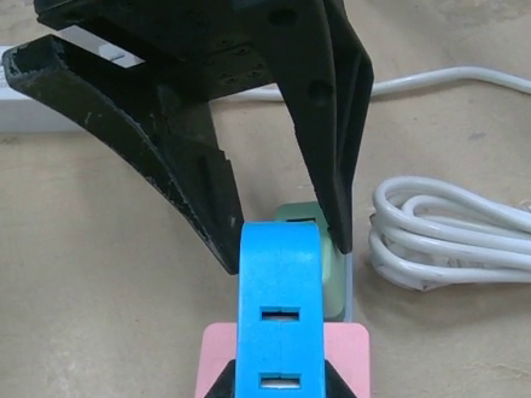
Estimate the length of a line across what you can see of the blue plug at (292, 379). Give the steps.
Physical span ≈ 1.6 cm
Opposite edges: (234, 379), (325, 379)
Span in the image = 325 - 234 = 91 px
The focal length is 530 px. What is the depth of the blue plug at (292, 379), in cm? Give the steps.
Depth = focal length × physical span / span in the image = 530 × 1.6 / 91 = 9.3 cm
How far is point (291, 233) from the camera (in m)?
0.110
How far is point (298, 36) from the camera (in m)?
0.144
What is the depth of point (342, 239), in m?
0.209
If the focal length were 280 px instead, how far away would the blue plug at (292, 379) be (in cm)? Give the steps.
Depth = focal length × physical span / span in the image = 280 × 1.6 / 91 = 4.9 cm
